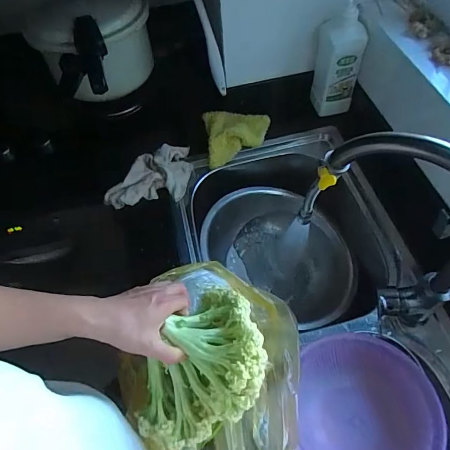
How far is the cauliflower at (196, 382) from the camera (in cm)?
44.7
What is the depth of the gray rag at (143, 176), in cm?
79.8
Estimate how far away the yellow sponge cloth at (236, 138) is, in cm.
84.7
